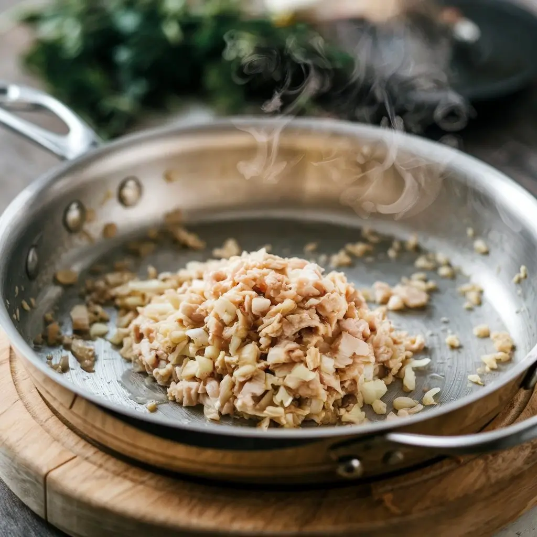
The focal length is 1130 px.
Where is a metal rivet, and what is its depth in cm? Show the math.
Pixel: (32, 263)
Edge pixels: (31, 279), (33, 246)
Size in pixels = sqrt((33 - 31)^2 + (279 - 246)^2) = 33 px
True size: about 1.6 cm
Depth = focal length * true size / size in pixels = 1130 * 1.6 / 33 = 54.8 cm
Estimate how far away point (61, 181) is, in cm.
55.7
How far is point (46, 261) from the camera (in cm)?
55.4
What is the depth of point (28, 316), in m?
0.526
